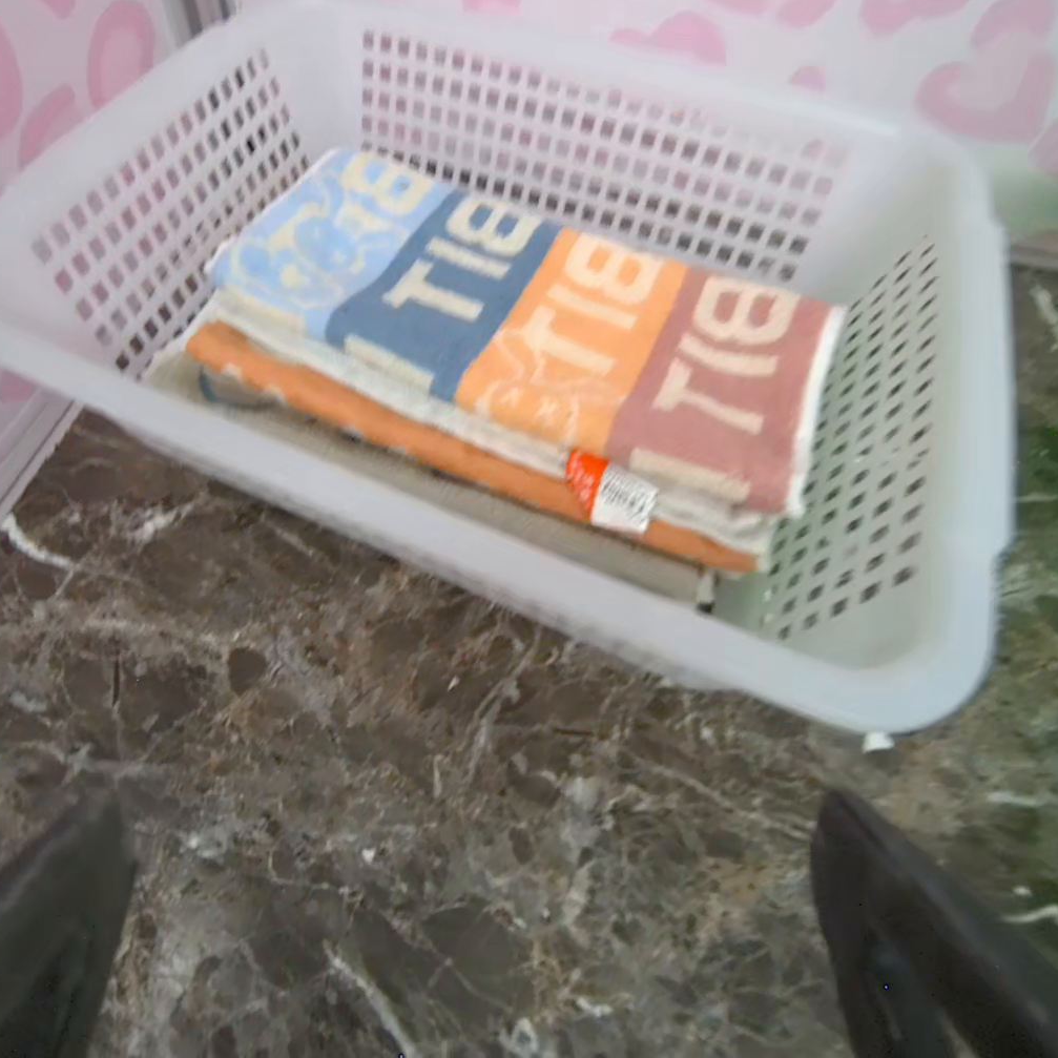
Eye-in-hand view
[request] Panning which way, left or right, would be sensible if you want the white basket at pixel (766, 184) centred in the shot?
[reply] Right
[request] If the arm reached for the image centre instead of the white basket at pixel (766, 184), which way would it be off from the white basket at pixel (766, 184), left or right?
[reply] Left
